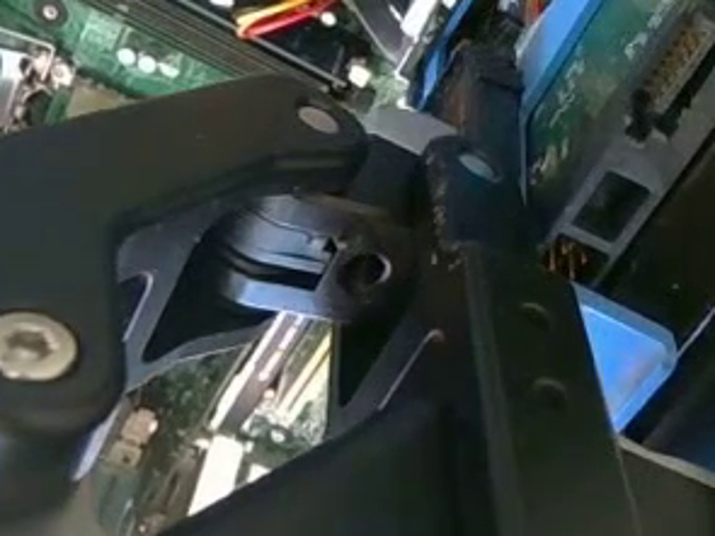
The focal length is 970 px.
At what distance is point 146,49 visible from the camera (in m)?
0.363

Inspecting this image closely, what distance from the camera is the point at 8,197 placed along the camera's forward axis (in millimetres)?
82

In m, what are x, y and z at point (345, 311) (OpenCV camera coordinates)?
(-0.001, 0.005, 0.110)

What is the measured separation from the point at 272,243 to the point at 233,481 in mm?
376

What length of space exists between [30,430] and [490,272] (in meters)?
0.044

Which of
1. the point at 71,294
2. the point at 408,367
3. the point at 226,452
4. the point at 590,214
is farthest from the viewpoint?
the point at 226,452

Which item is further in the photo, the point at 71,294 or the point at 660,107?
the point at 660,107

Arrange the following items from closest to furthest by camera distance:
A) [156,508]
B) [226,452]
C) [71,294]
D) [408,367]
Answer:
[71,294] → [408,367] → [156,508] → [226,452]

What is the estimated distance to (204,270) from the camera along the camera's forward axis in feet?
0.347

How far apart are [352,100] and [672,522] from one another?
0.278 m

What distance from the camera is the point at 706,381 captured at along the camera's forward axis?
11.1 cm

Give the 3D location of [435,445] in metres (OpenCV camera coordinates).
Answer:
(0.006, 0.014, 0.080)

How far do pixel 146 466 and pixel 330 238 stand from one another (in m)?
0.360

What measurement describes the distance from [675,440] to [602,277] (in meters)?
0.024

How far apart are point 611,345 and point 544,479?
4.9 cm

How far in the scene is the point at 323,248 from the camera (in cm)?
10.7

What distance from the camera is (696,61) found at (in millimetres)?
108

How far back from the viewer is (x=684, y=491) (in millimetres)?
85

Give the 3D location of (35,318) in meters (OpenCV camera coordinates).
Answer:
(-0.023, 0.003, 0.073)

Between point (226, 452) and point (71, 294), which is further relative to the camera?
point (226, 452)

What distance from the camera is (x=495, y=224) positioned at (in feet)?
0.358

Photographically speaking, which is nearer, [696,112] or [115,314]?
[115,314]

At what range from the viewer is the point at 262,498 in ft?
0.231
